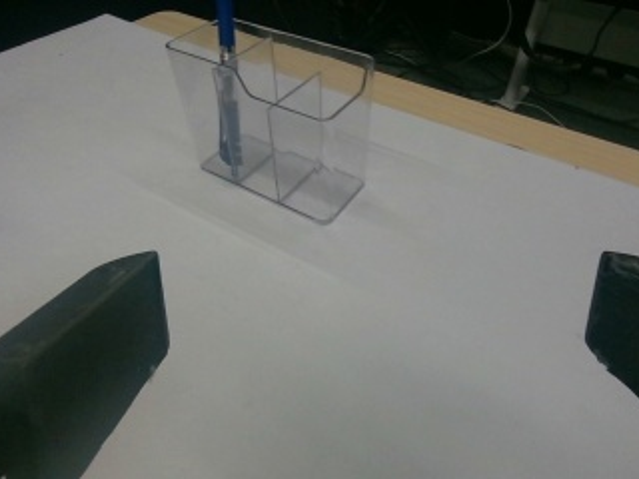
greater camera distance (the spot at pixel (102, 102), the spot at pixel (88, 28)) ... spot at pixel (88, 28)
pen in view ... YES
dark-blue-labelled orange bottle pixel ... not found
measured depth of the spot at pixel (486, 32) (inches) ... 72.4
